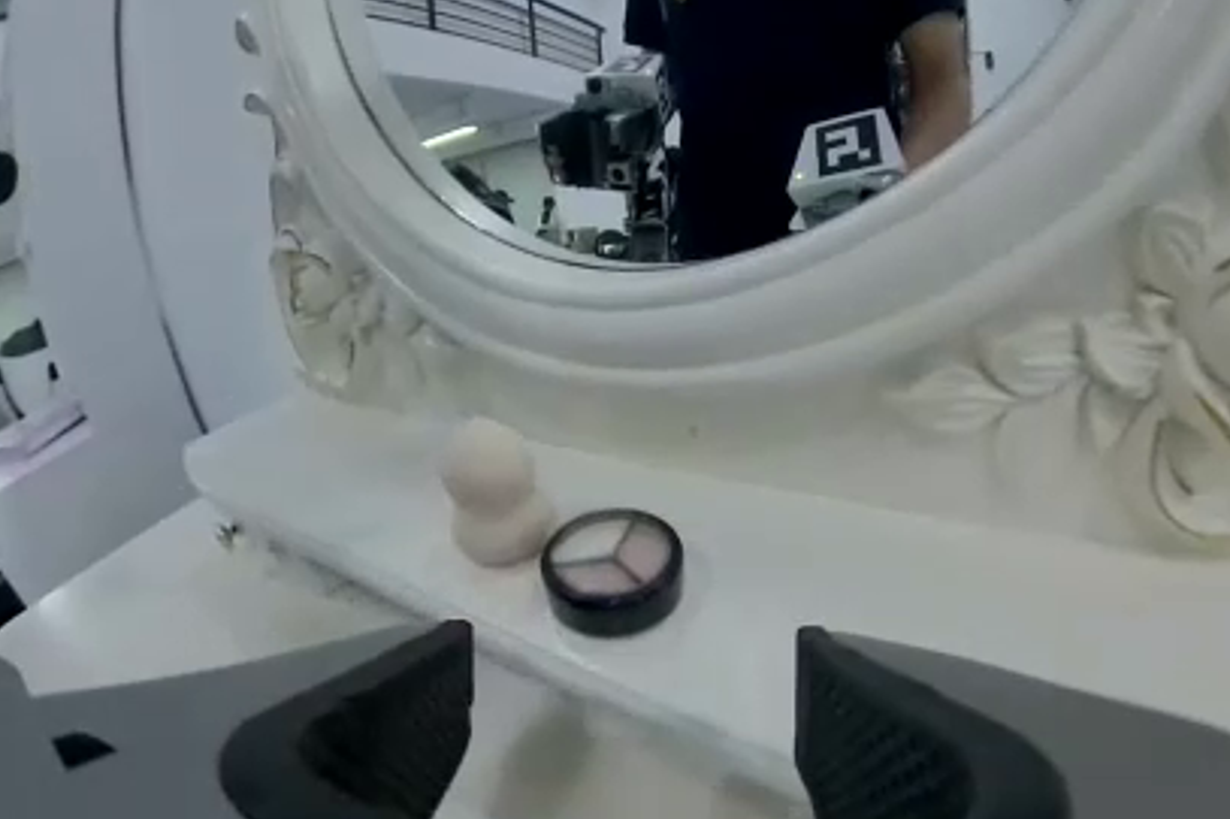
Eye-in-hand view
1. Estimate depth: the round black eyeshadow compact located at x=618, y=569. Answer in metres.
About 0.150 m from the camera.
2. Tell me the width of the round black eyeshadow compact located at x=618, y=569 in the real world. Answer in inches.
Somewhere near 1.9 in.
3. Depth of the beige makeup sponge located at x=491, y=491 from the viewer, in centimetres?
Looks like 16.5 cm.
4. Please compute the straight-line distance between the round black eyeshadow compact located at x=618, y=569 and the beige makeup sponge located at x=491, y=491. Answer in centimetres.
approx 5.5 cm
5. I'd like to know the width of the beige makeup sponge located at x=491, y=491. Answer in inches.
1.4 in wide.
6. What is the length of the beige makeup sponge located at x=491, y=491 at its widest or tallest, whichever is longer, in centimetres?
Probably 6.0 cm.
